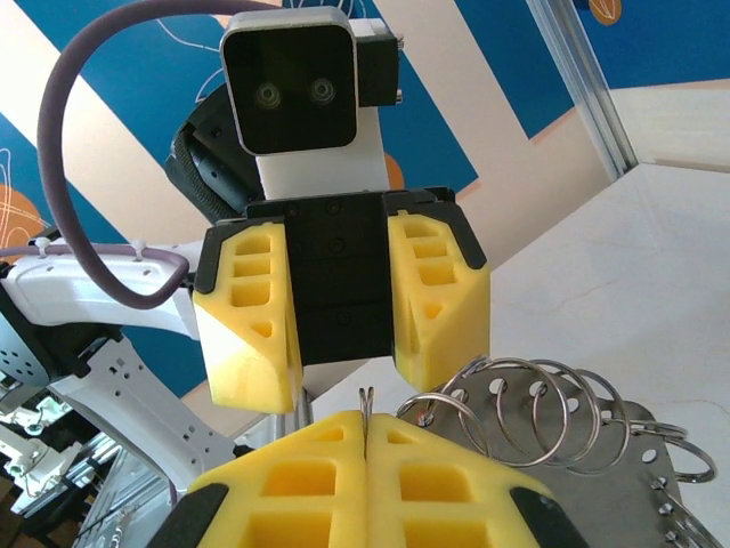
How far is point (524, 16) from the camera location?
2.346 feet

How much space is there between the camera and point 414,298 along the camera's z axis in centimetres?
11.8

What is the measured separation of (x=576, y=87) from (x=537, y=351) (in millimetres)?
475

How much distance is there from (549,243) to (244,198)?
2.039ft

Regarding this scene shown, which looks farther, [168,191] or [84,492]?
[84,492]

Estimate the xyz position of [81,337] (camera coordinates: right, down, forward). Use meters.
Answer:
(-0.261, 0.059, 0.412)

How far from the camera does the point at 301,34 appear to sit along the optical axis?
5.49 inches

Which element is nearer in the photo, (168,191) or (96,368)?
(96,368)

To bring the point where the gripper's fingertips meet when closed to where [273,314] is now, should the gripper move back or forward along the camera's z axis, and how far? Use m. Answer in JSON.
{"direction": "forward", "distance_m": 0.021}

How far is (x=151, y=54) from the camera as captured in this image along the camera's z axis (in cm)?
64.7

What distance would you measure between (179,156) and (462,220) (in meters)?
0.16

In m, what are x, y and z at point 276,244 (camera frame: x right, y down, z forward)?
(-0.027, -0.009, 0.141)

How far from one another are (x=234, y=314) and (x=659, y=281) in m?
0.57

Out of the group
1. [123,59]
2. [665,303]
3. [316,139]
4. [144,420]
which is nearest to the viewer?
[316,139]

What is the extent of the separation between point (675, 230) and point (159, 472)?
698 mm

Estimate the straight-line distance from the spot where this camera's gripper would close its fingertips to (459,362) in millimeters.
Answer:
33

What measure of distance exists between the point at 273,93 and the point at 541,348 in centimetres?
51.3

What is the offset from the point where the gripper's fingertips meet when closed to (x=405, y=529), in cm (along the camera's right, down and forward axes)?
(0.4, -0.2, -3.8)

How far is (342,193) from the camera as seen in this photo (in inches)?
6.63

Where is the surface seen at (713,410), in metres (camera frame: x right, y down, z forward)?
(0.306, 0.119, 0.387)

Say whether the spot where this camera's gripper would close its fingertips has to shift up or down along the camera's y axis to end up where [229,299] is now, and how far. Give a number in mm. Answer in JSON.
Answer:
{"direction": "up", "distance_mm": 27}

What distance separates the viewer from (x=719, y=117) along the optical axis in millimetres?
590

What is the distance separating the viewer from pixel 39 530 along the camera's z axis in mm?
1310

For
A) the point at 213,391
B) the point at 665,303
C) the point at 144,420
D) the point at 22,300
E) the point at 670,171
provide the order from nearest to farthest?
the point at 213,391
the point at 22,300
the point at 144,420
the point at 665,303
the point at 670,171

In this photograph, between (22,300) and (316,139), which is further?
(22,300)

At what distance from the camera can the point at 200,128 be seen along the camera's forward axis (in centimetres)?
22.2

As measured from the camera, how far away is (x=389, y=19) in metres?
0.69
